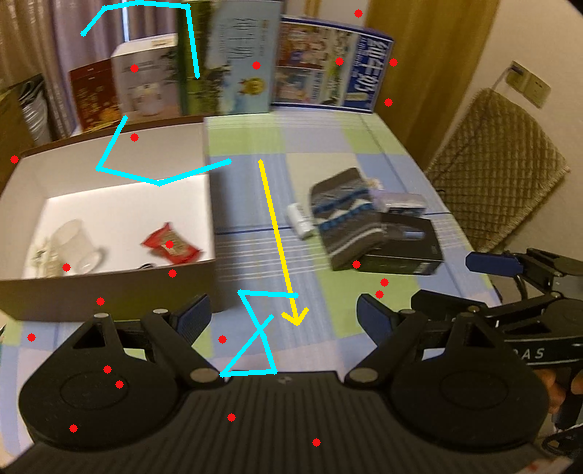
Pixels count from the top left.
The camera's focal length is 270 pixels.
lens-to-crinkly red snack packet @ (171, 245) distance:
32.4 cm
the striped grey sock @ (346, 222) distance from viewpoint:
36.3 cm
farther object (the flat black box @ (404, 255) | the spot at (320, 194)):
The spot at (320, 194)
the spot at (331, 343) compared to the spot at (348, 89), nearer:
The spot at (331, 343)
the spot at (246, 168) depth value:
46.7 cm
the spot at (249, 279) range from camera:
34.1 cm
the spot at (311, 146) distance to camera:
53.2 cm
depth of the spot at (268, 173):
46.7 cm
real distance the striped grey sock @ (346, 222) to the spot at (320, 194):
7.0 cm
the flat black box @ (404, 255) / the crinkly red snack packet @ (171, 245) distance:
30.7 cm
